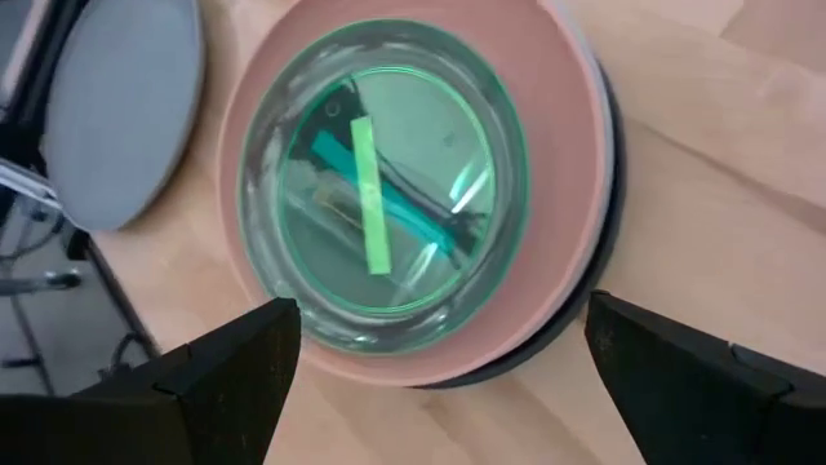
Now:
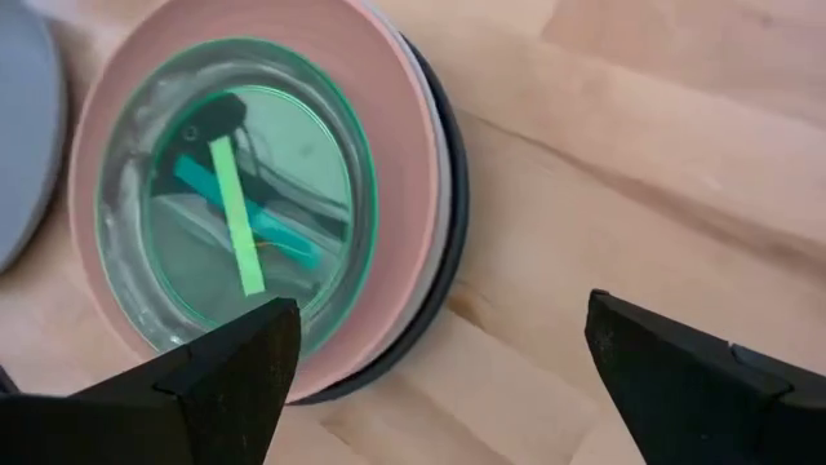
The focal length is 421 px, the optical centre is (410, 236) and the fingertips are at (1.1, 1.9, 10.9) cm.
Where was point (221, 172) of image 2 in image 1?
[359, 151]
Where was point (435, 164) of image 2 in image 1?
[600, 173]
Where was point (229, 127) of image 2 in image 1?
[372, 107]
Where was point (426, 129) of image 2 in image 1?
[597, 138]
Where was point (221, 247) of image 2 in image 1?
[351, 224]
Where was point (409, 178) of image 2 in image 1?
[567, 183]
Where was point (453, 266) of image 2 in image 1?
[598, 277]
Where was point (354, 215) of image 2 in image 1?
[496, 212]
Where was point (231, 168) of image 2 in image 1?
[370, 148]
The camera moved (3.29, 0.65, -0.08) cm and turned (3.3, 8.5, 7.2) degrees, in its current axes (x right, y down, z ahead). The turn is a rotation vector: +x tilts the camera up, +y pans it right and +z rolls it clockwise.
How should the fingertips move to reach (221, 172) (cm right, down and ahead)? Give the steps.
In image 1: (359, 151)
Lens distortion: small
With the camera's turn undone = (359, 151) rotated by (-3.3, -8.5, -7.2) degrees = (286, 185)
Disparity in x = 286 - 221 = 65 px
Pixels from centre = 286 - 410 = -124 px
Depth = (focal length * move right - pixels from centre * move ahead) / disparity = (421 * 3.29 - (-124) * (-0.08)) / 65 = (1385.09 - 9.92) / 65 = 1375.17 / 65 = 21.2 cm
Right of the camera = (x - centre x) * depth / focal length = (221 - 410) * 21.2 / 421 = -9.5 cm
Down from the camera = (y - centre y) * depth / focal length = (172 - 236) * 21.2 / 421 = -3.2 cm
Offset = (right, down, depth) - fingertips = (-9.5, -3.2, 21.2) - (1.1, 1.9, 10.9) = (-10.6, -5.1, 10.3) cm
Is that point where the fingertips would close? no
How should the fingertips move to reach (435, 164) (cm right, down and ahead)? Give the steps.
In image 1: (600, 173)
Lens distortion: small
With the camera's turn undone = (600, 173) rotated by (-3.3, -8.5, -7.2) degrees = (521, 182)
Disparity in x = 521 - 435 = 86 px
Pixels from centre = 521 - 410 = 111 px
Depth = (focal length * move right - pixels from centre * move ahead) / disparity = (421 * 3.29 - 111 * (-0.08)) / 86 = (1385.09 - (-8.88)) / 86 = 1393.97 / 86 = 16.2 cm
Right of the camera = (x - centre x) * depth / focal length = (435 - 410) * 16.2 / 421 = 1.0 cm
Down from the camera = (y - centre y) * depth / focal length = (164 - 236) * 16.2 / 421 = -2.8 cm
Offset = (right, down, depth) - fingertips = (1.0, -2.8, 16.2) - (1.1, 1.9, 10.9) = (-0.1, -4.7, 5.3) cm
Is that point where the fingertips would close? no
